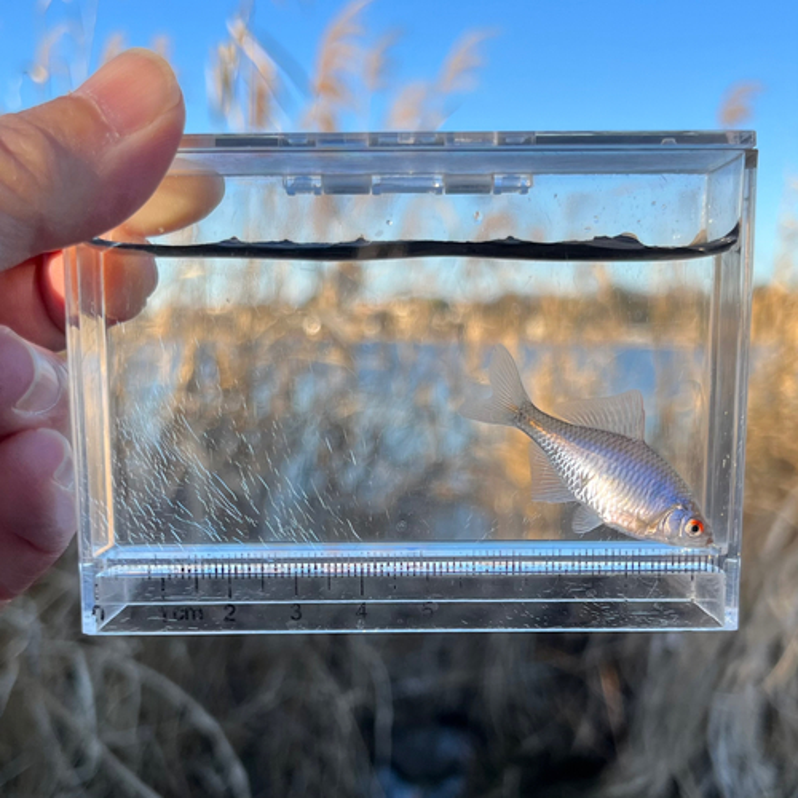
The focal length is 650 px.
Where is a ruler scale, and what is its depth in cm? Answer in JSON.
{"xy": [406, 589], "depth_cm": 10.2}
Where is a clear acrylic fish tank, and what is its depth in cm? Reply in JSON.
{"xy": [379, 372], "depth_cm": 10.1}
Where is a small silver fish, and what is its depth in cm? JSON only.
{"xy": [594, 462], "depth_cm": 9.7}
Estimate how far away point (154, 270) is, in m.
0.099
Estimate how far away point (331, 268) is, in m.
0.100
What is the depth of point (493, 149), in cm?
9.8
